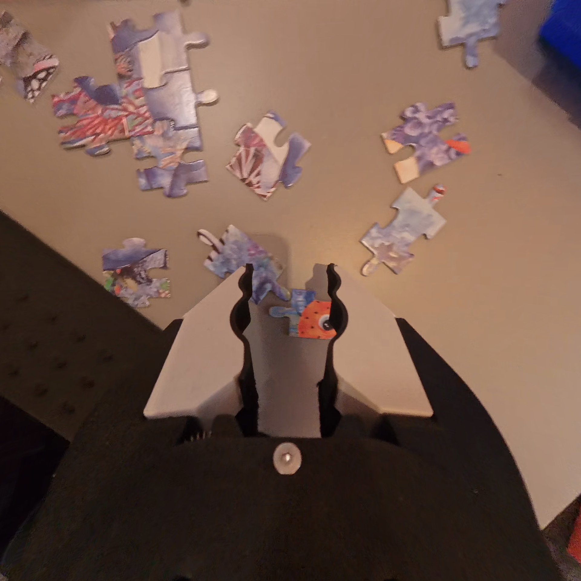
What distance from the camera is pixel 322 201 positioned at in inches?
6.43

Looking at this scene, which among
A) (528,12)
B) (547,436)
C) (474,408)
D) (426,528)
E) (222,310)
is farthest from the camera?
(547,436)

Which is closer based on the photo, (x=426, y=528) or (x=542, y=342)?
(x=426, y=528)

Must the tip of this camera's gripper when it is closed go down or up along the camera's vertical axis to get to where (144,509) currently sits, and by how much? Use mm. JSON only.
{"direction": "down", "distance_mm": 53}

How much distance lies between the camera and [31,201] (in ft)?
0.551

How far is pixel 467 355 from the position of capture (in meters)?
0.171

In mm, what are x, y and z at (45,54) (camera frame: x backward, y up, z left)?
(-157, 152, 158)

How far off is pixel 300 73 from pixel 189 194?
0.105m

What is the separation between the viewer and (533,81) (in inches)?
5.94

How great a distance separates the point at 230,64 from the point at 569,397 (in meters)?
0.322

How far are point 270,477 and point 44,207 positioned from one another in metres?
0.225

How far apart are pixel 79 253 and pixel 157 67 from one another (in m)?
0.134

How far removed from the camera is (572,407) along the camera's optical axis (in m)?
0.172

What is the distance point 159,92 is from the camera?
0.158 metres

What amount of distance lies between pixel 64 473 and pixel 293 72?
0.210 m

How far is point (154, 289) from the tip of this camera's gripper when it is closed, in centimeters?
10.0

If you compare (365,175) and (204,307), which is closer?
(204,307)

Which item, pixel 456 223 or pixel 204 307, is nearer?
pixel 204 307

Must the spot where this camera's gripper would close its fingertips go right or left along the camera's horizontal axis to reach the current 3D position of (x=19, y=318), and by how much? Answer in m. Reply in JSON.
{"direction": "left", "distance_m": 0.175}

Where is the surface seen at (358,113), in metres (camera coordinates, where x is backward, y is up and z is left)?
(-0.157, 0.114, -0.044)

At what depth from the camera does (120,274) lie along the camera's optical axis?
17.2 centimetres

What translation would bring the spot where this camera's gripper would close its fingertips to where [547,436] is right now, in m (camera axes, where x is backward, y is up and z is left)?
(-0.023, -0.120, -0.184)

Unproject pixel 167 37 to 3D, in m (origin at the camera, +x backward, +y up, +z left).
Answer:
(-0.154, 0.160, 0.078)

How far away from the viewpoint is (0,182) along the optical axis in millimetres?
167

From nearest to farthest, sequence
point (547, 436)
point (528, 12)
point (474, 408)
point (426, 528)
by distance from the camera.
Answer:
point (426, 528), point (474, 408), point (528, 12), point (547, 436)

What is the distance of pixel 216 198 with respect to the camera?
16.6 cm

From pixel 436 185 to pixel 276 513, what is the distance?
187mm
